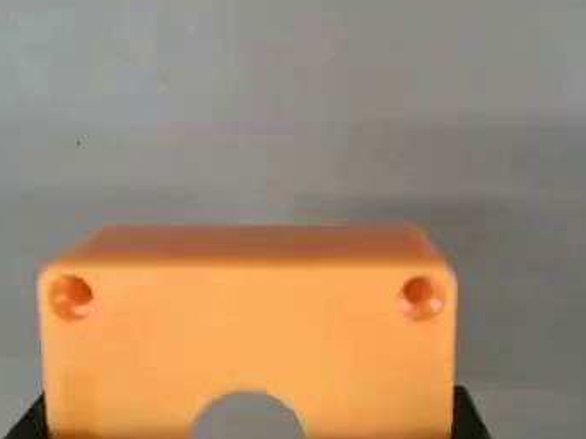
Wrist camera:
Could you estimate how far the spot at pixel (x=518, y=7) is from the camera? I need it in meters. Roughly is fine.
The spot at pixel (x=518, y=7) sits about 0.27m away.
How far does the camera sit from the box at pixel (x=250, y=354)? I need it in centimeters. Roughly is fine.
Its depth is about 12cm.
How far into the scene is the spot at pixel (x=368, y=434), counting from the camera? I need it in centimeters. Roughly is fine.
Maybe 12cm.
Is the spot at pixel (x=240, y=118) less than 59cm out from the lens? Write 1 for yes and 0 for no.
1
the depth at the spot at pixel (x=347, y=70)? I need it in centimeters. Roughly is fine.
I'd estimate 28cm.
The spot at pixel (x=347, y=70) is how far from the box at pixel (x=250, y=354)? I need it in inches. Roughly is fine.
Looks like 7in.
